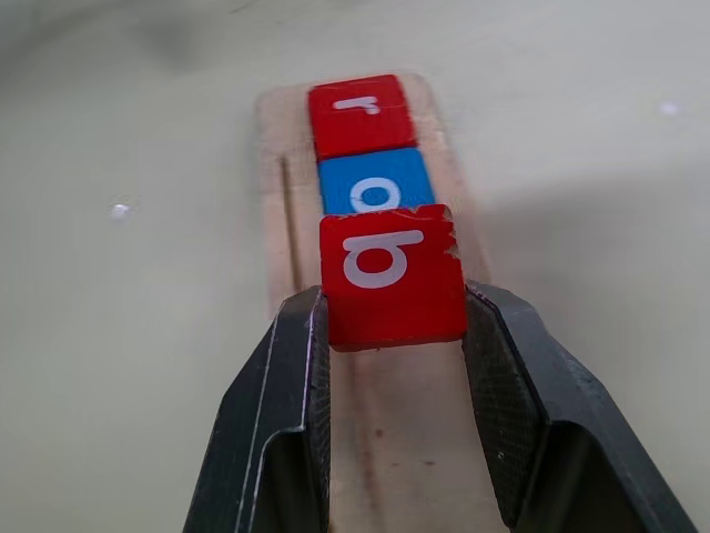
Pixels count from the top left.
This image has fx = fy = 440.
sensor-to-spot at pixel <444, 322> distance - 0.092 metres
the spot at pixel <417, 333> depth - 0.092 metres
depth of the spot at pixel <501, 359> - 0.070 metres
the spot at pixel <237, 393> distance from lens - 0.065 metres
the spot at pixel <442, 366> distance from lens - 0.108 metres
